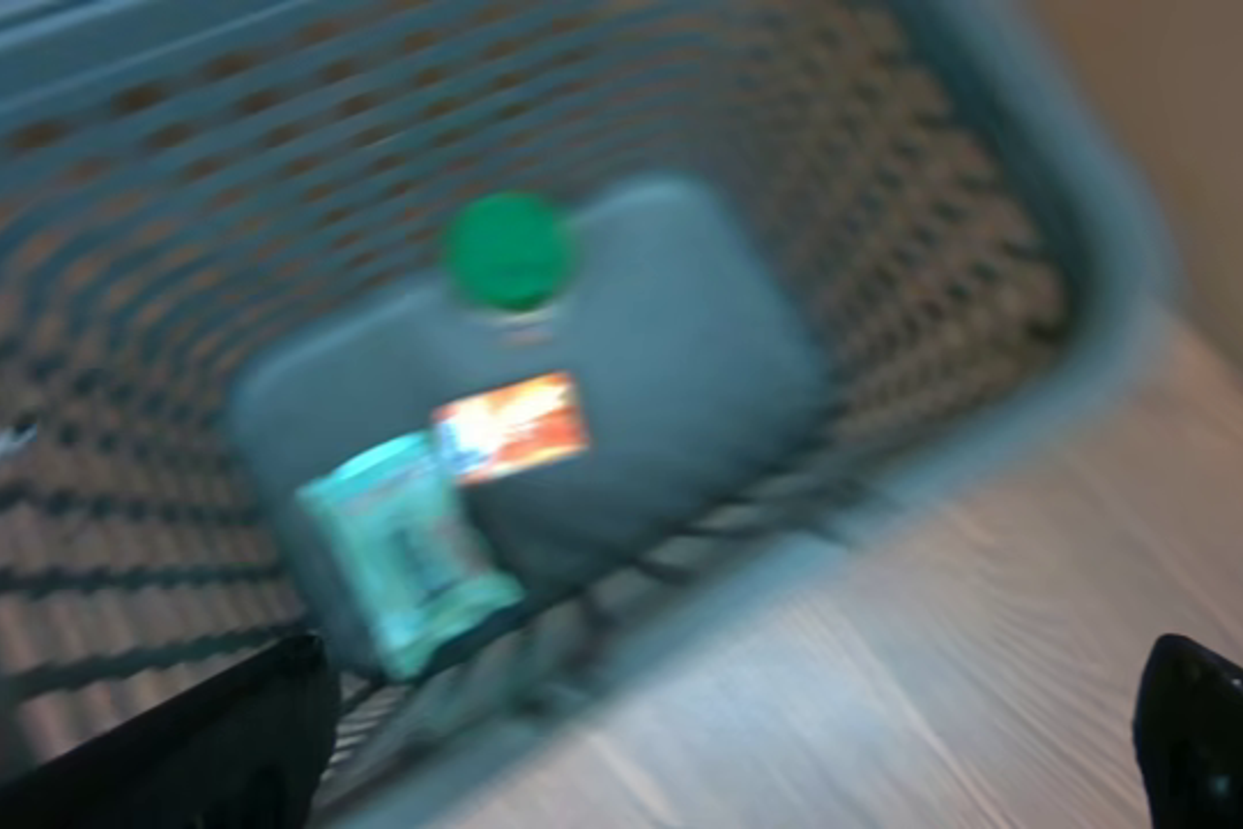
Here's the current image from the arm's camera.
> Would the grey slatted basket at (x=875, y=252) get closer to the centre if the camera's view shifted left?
No.
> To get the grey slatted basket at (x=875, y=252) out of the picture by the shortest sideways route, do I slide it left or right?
Right.
